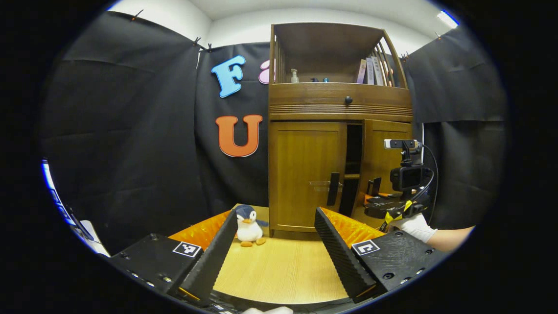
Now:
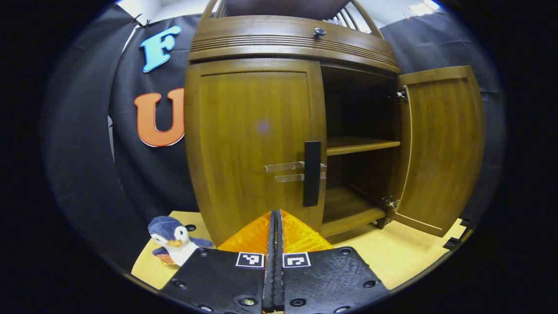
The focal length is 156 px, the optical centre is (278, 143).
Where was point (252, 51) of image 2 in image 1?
[306, 116]
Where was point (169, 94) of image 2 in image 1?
[244, 119]
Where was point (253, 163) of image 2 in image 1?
[303, 179]
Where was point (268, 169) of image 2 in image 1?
[311, 183]
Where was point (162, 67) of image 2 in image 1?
[235, 95]
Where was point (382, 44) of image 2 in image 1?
[400, 95]
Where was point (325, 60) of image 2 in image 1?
[351, 121]
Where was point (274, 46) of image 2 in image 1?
[319, 114]
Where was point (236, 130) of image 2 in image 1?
[296, 162]
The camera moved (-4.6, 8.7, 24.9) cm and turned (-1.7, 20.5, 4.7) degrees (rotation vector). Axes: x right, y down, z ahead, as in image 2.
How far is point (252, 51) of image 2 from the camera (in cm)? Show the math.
Match in image 1: (306, 116)
Lens distortion: too large to triangulate
Depth ≈ 24.4 cm
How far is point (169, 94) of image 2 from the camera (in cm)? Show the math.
Match in image 1: (244, 119)
Lens distortion: too large to triangulate
Depth ≈ 55.1 cm
